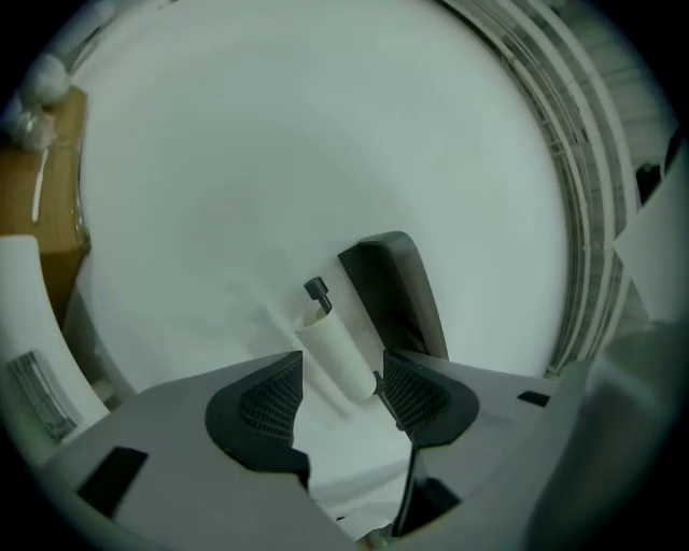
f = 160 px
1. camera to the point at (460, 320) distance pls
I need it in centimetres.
27.3 centimetres
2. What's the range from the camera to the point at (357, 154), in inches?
7.4 inches
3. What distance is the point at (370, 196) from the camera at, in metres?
0.201 metres
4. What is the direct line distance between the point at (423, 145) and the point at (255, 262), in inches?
12.0 inches
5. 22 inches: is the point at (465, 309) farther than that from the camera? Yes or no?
No
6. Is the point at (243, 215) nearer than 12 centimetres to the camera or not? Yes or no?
No
